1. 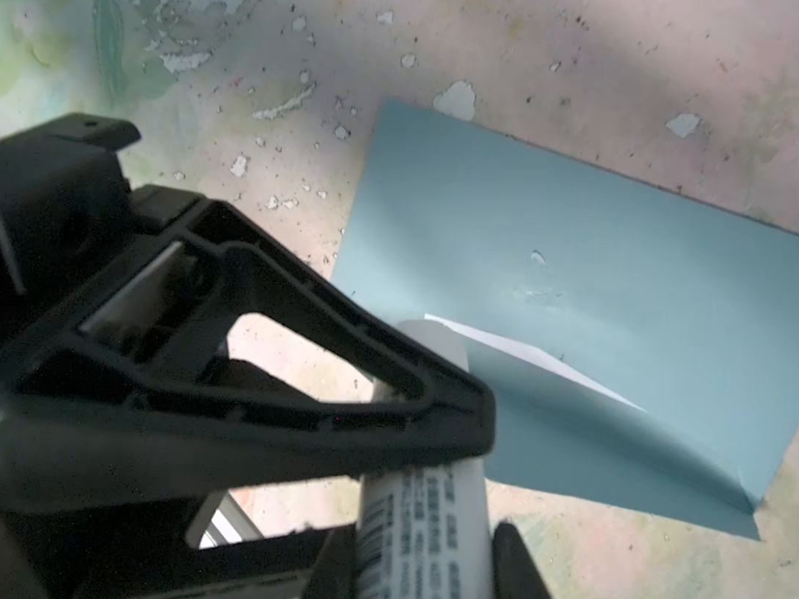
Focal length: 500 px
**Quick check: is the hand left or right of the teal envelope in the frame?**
left

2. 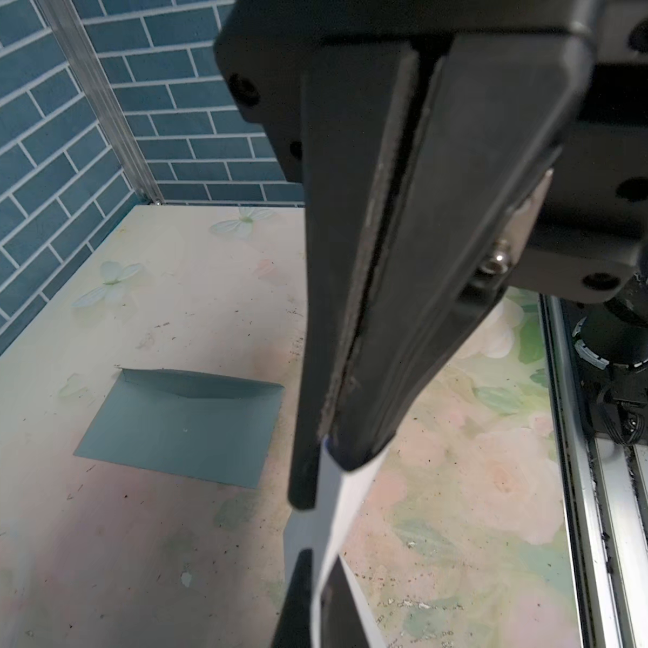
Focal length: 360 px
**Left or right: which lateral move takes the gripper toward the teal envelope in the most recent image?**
left

